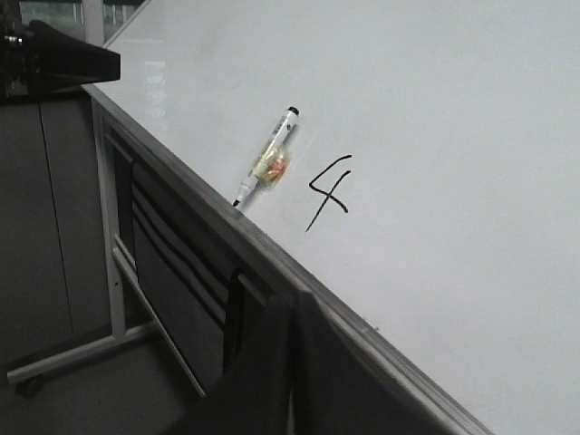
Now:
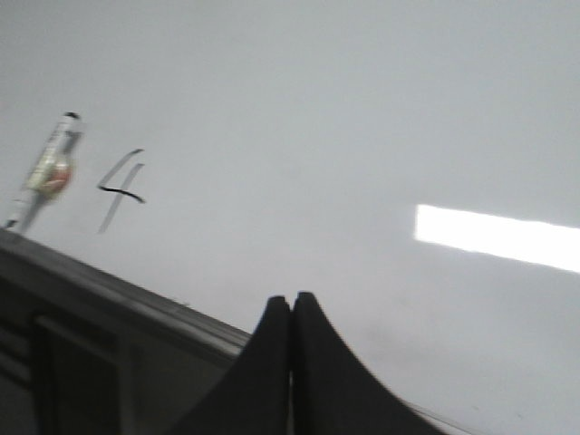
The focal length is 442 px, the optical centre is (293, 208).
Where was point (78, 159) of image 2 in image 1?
[292, 152]
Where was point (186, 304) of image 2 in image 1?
[376, 328]
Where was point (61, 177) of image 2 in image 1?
[278, 168]
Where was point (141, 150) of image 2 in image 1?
[351, 157]
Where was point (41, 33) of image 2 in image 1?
[275, 17]
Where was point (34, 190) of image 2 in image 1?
[257, 177]
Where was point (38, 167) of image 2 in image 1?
[263, 157]
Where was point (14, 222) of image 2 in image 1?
[239, 202]
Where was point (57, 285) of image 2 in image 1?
[264, 268]
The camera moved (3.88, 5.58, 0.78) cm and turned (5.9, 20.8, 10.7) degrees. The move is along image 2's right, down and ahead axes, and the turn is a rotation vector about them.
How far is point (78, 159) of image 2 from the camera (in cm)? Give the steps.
In image 1: (292, 152)
Lens distortion: small
With the camera's turn undone = (292, 152) rotated by (-5.9, -20.8, -10.7) degrees = (118, 213)
Parallax in y = 213 - 159 = 54 px
Pixels from centre = 213 - 208 = 5 px
Depth = (focal length × move down - pixels from centre × move ahead) / parallax = (442 × 5.58 - 5 × 0.78) / 54 = (2466.36 - 3.9) / 54 = 2462.46 / 54 = 45.6 cm
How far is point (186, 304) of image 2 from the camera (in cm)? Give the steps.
In image 1: (376, 328)
Lens distortion: small
With the camera's turn undone = (376, 328) rotated by (-5.9, -20.8, -10.7) degrees = (241, 374)
Parallax in y = 374 - 304 = 70 px
Pixels from centre = 374 - 208 = 166 px
Depth = (focal length × move down - pixels from centre × move ahead) / parallax = (442 × 5.58 - 166 × 0.78) / 70 = (2466.36 - 129.48) / 70 = 2336.88 / 70 = 33.4 cm
